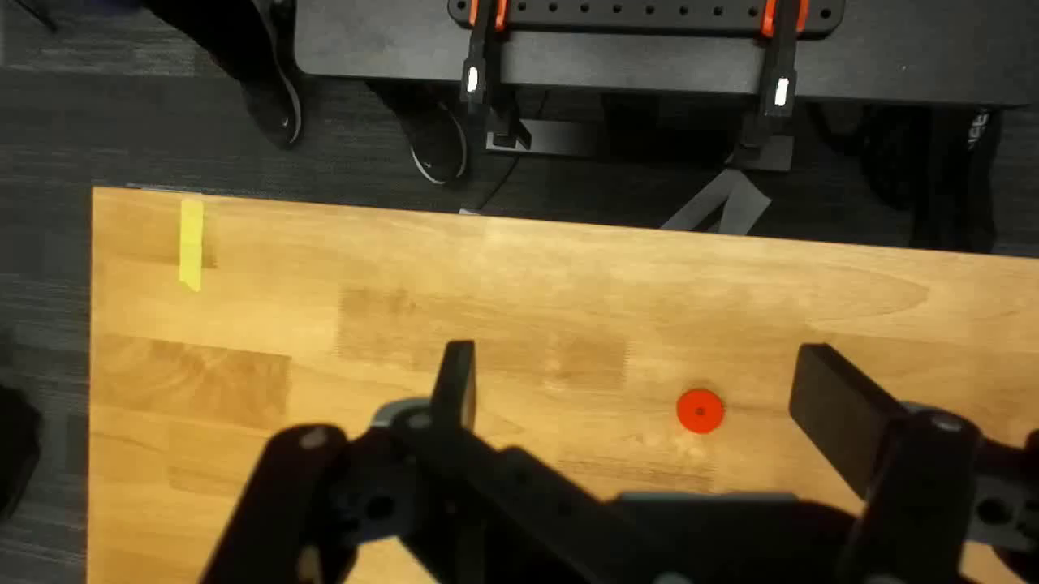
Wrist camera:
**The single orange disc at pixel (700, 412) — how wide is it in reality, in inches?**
That'd be about 1.5 in.

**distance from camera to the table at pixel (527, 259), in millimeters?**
Around 524 mm.

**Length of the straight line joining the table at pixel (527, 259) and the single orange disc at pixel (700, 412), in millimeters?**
Straight line: 196 mm.

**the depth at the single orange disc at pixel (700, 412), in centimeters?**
49.9 cm from the camera.

